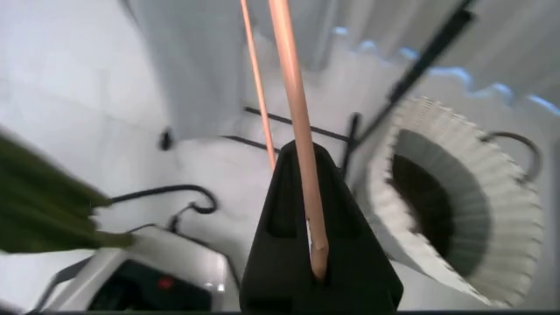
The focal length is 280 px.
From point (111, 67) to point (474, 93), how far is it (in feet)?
5.60

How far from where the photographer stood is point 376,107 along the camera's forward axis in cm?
128.1

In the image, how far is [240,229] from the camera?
1070 mm

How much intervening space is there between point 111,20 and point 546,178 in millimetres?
2136

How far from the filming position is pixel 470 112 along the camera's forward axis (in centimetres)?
130.9

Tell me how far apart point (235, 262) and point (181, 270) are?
11.08 inches

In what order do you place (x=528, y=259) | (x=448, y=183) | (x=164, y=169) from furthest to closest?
(x=164, y=169)
(x=448, y=183)
(x=528, y=259)

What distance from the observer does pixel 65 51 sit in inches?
50.87

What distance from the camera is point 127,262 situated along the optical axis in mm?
780

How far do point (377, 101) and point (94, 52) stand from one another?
52.33 inches

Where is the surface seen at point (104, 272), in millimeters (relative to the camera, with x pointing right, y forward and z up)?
(-468, 755, -316)

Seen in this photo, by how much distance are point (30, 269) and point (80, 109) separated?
2.092 feet

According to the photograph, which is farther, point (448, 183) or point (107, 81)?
point (107, 81)

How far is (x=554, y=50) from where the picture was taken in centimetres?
104.9

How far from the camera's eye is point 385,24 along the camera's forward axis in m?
1.23

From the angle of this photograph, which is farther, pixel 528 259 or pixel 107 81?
pixel 107 81

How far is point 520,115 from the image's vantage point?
1323 millimetres

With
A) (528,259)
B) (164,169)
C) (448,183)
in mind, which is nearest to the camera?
(528,259)

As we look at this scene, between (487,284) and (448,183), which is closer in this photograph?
(487,284)

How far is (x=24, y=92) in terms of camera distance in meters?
1.21

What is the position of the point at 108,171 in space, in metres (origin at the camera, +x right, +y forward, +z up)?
(-0.673, 1.114, -0.063)

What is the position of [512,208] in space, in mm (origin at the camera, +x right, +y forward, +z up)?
(618, 732, -139)

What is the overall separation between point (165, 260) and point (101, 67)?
3.199 ft
